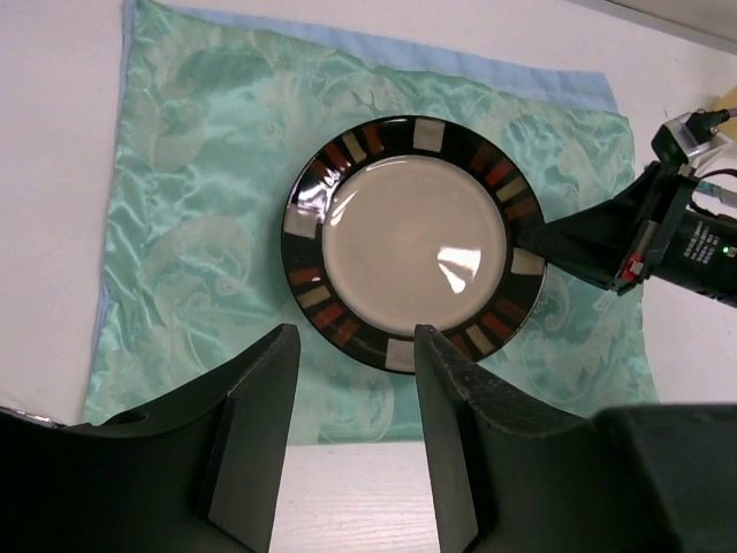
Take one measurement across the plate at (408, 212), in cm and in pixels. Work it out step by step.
Actual size ≈ 20.5 cm
Opposite edges: (283, 251), (516, 239)
Size in the image = √((516 - 283)² + (251 - 239)²) = 233 px
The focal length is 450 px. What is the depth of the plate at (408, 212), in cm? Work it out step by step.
Distance from the camera = focal length × actual size / size in the image = 450 × 20.5 / 233 = 39.6 cm
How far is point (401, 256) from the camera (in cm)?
40.7
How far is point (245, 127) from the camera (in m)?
0.41
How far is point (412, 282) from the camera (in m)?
0.41
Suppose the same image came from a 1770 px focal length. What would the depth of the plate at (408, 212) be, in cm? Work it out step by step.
Distance from the camera = focal length × actual size / size in the image = 1770 × 20.5 / 233 = 155.7 cm
